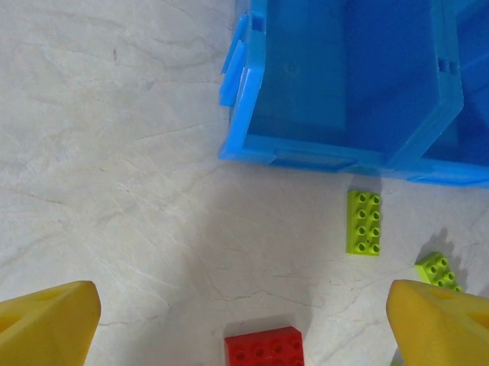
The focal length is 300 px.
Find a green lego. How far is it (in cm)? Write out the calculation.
Pixel: (364, 221)
Edges: (363, 254), (364, 191)
Size in the image = √((364 - 363)² + (254 - 191)²) = 63 px
True size ≈ 6.2 cm
Distance from the camera = focal length · true size / size in the image = 300 · 6.2 / 63 = 29.5 cm
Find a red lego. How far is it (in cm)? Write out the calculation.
Pixel: (263, 347)
Edges: (225, 346), (302, 346)
Size in the image = 302 - 225 = 77 px
True size ≈ 6.5 cm
Distance from the camera = focal length · true size / size in the image = 300 · 6.5 / 77 = 25.3 cm
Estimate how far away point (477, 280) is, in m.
0.331
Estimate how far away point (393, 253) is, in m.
0.309
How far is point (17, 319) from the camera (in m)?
0.068
